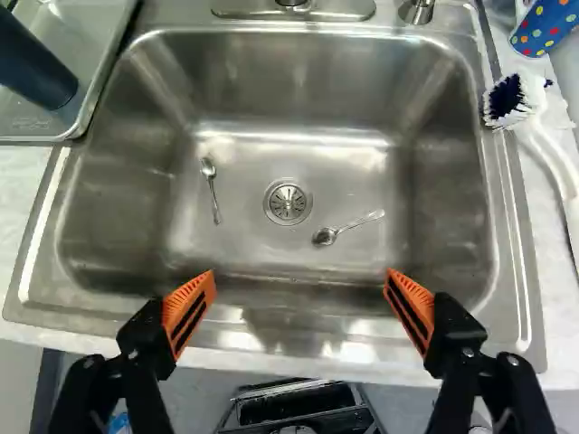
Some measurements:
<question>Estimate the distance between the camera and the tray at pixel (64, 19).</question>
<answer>Approximately 14.0 inches.</answer>
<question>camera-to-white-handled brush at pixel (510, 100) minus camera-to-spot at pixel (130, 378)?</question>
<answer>Approximately 6.0 inches.</answer>
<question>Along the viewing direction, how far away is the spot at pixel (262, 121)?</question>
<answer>Approximately 19.5 inches.</answer>
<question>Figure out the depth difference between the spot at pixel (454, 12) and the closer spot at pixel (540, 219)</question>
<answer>Approximately 3.1 inches.</answer>
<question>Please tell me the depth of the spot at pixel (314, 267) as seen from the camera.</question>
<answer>Approximately 17.4 inches.</answer>
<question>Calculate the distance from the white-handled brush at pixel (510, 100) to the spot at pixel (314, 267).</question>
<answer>Approximately 14.7 inches.</answer>
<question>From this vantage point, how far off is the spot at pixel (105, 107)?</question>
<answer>Approximately 12.3 inches.</answer>
